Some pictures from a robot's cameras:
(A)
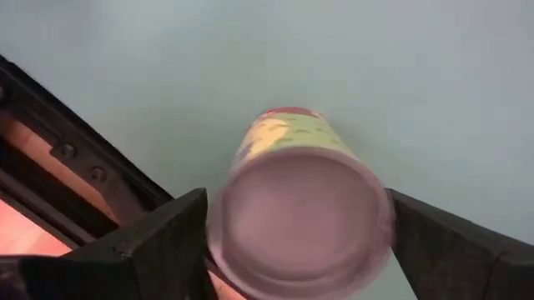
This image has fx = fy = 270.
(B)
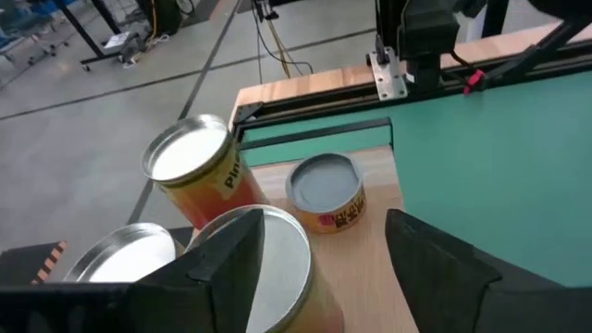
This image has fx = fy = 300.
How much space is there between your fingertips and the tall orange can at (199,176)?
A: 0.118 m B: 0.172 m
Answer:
A
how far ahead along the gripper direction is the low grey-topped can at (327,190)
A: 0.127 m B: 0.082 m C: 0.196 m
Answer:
A
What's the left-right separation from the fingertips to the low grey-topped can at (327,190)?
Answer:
Right: 0.012 m
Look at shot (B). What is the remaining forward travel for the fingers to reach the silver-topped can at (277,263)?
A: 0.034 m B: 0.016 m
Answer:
B
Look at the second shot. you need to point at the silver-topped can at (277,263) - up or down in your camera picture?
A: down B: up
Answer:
A
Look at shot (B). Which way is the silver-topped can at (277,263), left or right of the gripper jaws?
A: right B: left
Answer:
B
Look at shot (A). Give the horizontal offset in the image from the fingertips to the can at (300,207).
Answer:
Right: 0.001 m
